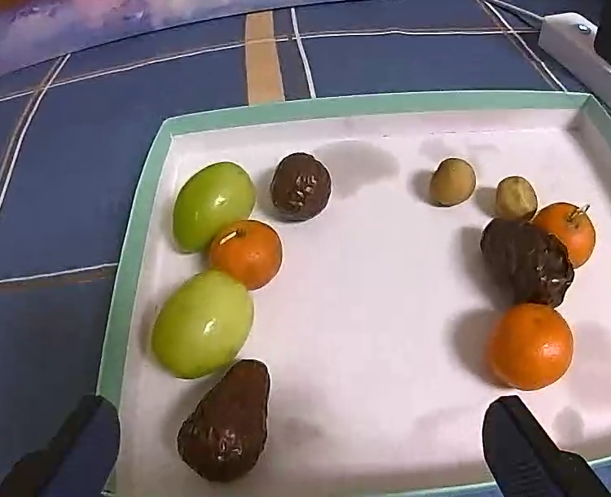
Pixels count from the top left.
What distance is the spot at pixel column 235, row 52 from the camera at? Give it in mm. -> about 401mm
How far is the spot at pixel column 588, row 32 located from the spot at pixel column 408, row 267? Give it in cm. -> about 29.4cm
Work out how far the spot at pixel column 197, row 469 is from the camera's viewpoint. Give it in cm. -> about 17.9cm
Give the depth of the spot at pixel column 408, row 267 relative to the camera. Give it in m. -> about 0.254m
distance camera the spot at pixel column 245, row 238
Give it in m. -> about 0.238m
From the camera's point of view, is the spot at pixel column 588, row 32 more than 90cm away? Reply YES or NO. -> NO
